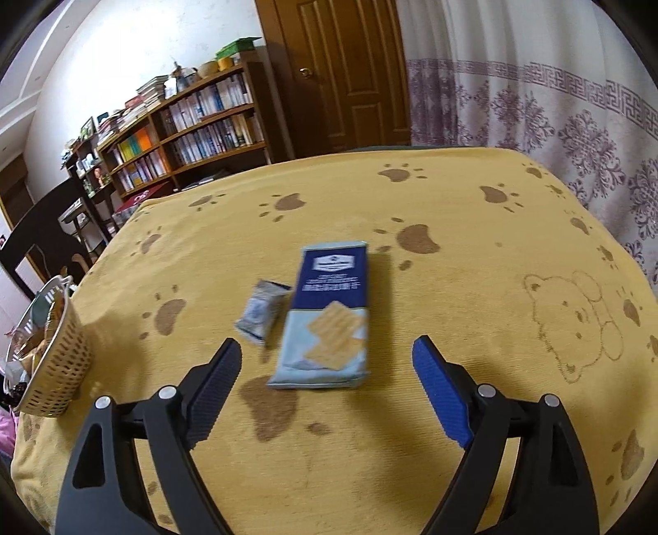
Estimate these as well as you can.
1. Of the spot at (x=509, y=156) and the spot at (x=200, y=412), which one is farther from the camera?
The spot at (x=509, y=156).
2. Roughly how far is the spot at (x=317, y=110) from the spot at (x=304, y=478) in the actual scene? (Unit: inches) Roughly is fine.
64 in.
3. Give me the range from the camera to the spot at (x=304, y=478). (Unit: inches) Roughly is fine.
4 in.
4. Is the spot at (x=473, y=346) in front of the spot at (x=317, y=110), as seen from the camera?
Yes.
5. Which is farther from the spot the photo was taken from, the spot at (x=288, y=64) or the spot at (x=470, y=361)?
The spot at (x=288, y=64).
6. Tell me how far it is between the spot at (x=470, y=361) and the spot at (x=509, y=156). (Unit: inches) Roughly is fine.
15 in.
